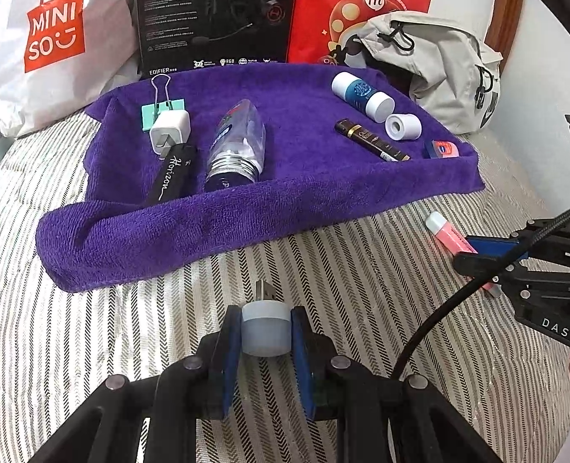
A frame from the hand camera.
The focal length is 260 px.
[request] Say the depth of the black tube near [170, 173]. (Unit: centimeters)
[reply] 15.4
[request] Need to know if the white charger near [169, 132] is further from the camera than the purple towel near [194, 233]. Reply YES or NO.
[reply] YES.
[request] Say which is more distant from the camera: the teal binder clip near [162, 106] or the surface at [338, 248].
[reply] teal binder clip near [162, 106]
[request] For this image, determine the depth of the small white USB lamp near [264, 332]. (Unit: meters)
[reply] 0.103
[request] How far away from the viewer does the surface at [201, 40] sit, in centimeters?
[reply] 26.7
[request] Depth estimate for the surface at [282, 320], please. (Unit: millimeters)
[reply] 107
